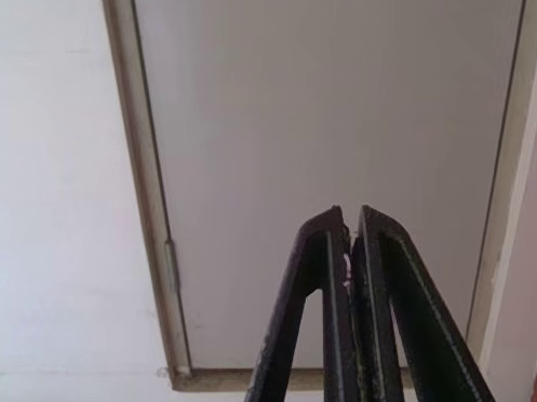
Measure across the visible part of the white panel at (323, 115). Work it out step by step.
True span ≈ 48.6 cm
Endpoints: (152, 115), (502, 115)
Span in the image = 502 − 152 = 350 px
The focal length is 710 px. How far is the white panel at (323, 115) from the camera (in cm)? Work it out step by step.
Distance from the camera = focal length × true span ÷ span in the image = 710 × 48.6 ÷ 350 = 98.6 cm
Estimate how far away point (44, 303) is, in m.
1.167
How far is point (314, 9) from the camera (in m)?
0.895
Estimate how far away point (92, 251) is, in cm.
110.0
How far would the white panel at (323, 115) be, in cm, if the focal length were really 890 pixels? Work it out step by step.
Distance from the camera = focal length × true span ÷ span in the image = 890 × 48.6 ÷ 350 = 123.6 cm
